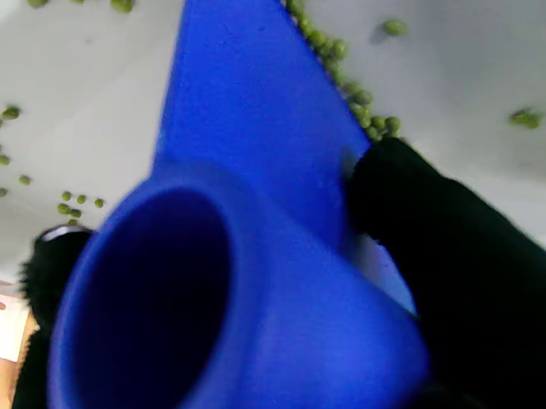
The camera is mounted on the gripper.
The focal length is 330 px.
Query: For the spot at pixel column 539, row 199 and the spot at pixel column 440, row 140, whose distance to the camera is larger?
Result: the spot at pixel column 539, row 199
Query: For the spot at pixel column 51, row 27 and the spot at pixel column 74, row 181, whose distance to the camera is larger?
Result: the spot at pixel column 74, row 181
Query: For the spot at pixel column 311, row 34 and the spot at pixel column 136, row 109, whose distance to the camera is larger?
Result: the spot at pixel column 136, row 109
